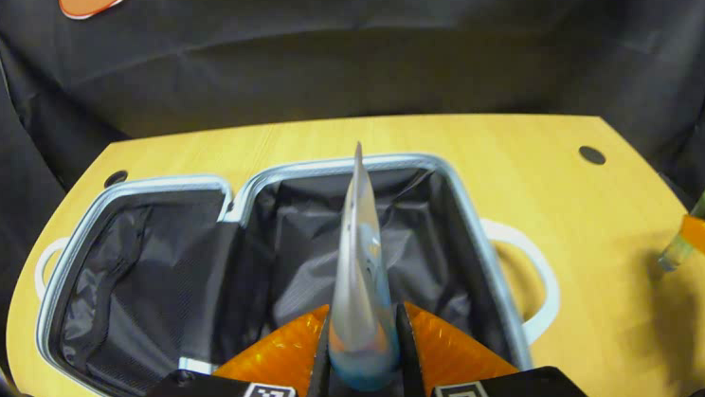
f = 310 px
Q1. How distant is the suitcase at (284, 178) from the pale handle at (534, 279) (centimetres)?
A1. Somewhere around 29.3 cm.

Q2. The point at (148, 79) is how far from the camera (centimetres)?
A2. Close to 40.1 cm.

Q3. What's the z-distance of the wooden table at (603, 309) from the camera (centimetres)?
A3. 21.7 cm.

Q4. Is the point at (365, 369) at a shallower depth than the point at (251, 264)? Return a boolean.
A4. True

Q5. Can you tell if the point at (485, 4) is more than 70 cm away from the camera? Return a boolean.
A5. False

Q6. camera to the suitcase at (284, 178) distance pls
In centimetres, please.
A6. The camera is 31.4 cm from the suitcase at (284, 178).

